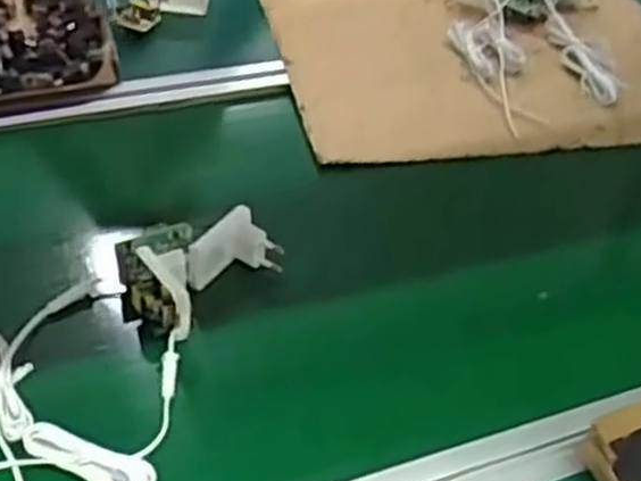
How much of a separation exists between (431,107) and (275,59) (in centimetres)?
17.2

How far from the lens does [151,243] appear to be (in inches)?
22.92

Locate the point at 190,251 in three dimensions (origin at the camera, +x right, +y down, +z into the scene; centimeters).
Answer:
(-8.7, 0.8, 58.0)

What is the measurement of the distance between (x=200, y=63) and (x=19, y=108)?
190mm

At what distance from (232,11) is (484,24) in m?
0.266

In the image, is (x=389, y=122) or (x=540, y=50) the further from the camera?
(x=540, y=50)

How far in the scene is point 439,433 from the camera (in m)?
1.363

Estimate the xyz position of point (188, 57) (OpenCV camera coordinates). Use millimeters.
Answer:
(-131, -181, 860)

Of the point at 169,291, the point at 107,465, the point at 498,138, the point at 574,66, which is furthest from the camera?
the point at 574,66

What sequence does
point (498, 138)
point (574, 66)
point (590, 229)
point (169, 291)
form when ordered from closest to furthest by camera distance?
point (169, 291) → point (498, 138) → point (574, 66) → point (590, 229)

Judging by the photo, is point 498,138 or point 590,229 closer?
point 498,138

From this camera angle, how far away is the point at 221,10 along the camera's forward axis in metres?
0.922

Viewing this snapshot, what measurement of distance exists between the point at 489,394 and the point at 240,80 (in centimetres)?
71.3

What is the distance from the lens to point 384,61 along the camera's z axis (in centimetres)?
84.8

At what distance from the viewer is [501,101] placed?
0.792 metres

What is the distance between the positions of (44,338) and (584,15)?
706mm

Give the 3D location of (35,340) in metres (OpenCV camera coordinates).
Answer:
(-0.185, 0.065, 0.563)

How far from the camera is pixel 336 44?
86.1cm

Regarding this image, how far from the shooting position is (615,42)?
0.947 meters

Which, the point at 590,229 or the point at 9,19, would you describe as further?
the point at 590,229

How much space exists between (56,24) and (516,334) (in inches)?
30.30

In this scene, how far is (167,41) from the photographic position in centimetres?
87.9

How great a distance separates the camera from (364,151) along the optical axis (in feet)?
2.399
